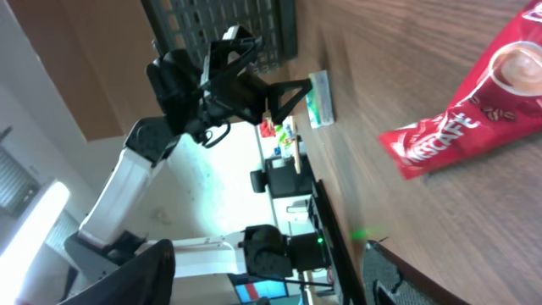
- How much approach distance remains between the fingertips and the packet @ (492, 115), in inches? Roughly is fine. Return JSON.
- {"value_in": 1}
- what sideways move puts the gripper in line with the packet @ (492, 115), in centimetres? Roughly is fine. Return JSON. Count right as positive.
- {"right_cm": 8}
